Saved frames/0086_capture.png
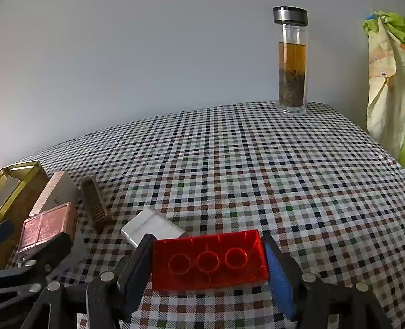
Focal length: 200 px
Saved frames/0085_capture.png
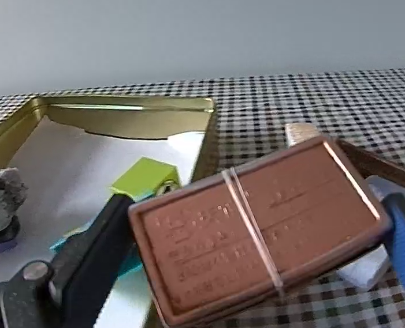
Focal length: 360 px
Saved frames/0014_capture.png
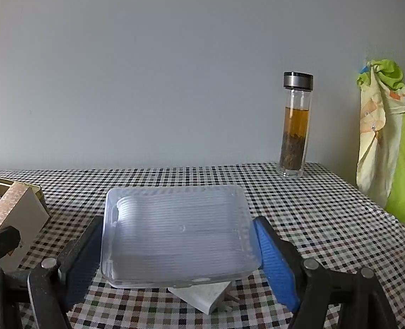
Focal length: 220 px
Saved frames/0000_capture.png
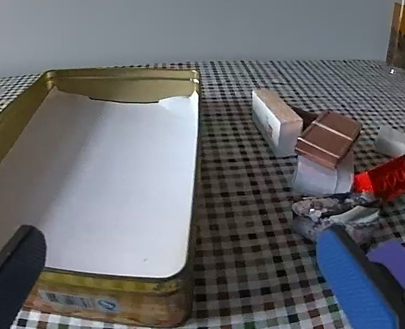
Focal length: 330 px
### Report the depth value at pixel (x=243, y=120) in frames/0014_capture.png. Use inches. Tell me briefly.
It's about 17.2 inches away.

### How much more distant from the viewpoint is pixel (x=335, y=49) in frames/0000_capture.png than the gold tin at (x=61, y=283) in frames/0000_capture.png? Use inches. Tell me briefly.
17.6 inches, approximately.

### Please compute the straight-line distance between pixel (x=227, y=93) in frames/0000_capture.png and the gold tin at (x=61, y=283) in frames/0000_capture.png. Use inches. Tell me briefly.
The distance is about 13.9 inches.

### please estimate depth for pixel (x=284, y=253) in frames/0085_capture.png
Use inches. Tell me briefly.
It's about 3.7 inches away.

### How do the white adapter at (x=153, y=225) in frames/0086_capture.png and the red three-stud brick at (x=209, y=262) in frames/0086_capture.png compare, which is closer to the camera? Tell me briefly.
Looks like the red three-stud brick.

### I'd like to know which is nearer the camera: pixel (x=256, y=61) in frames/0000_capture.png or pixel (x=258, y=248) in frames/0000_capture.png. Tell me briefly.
Should be pixel (x=258, y=248) in frames/0000_capture.png.

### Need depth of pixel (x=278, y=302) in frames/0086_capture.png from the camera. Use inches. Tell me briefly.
Roughly 2.7 inches from the viewpoint.

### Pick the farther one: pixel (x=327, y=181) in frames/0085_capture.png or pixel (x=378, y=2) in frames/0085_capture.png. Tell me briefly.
Probably pixel (x=378, y=2) in frames/0085_capture.png.

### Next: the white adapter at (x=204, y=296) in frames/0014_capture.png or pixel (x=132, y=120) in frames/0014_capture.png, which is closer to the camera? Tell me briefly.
The nearer one is the white adapter at (x=204, y=296) in frames/0014_capture.png.

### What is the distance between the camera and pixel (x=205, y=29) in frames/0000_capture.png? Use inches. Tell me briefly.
That's 20.9 inches.

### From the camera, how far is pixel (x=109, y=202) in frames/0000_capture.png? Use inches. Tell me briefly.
Close to 9.8 inches.

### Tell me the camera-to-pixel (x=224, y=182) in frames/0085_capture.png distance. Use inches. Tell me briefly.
Depth: 4.3 inches.

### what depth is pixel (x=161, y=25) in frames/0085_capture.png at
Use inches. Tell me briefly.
Estimated at 18.1 inches.

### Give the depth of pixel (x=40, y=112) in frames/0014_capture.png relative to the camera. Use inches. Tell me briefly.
Around 15.5 inches.

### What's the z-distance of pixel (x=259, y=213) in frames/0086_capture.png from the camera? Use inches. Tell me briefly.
The depth is 6.1 inches.

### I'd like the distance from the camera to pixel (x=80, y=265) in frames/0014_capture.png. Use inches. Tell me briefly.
Somewhere near 2.6 inches.

